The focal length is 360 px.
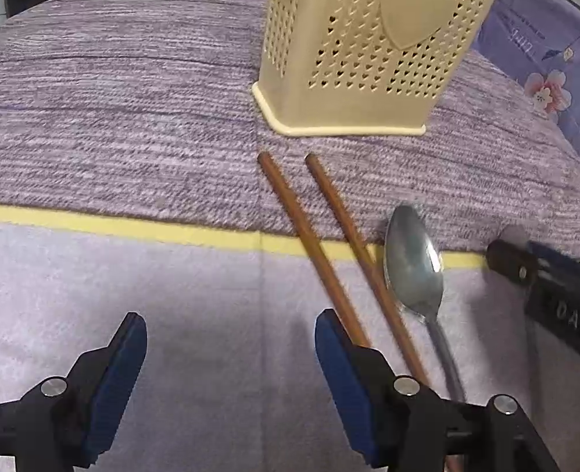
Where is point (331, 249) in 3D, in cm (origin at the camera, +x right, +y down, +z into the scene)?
(2.1, 0.7, 17.6)

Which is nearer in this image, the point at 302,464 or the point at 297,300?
the point at 302,464

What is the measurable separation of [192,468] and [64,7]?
0.46m

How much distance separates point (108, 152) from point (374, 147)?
17.1cm

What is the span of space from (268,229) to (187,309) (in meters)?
0.06

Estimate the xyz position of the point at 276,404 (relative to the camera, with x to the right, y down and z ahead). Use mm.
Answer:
(-3, 64, 126)

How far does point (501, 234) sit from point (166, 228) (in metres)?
0.21

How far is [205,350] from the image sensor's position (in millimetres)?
132

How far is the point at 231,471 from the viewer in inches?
4.20

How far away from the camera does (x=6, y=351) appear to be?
104mm

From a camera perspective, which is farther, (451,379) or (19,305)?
(451,379)

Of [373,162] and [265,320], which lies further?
[373,162]

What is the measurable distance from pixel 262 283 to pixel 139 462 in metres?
0.09

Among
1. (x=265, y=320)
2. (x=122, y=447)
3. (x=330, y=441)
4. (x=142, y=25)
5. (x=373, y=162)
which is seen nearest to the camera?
(x=122, y=447)

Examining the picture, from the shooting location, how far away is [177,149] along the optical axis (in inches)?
7.52

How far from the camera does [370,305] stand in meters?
0.16

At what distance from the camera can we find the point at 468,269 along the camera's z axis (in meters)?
0.19

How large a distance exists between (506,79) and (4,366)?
63.7 centimetres

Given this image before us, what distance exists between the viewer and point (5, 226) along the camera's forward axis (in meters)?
0.14

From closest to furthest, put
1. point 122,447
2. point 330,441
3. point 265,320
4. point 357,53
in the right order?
point 122,447
point 330,441
point 265,320
point 357,53

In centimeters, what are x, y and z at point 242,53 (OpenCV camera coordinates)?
(-3.7, -15.7, 27.7)

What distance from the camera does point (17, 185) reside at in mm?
149

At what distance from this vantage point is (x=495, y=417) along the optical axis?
6.3 centimetres
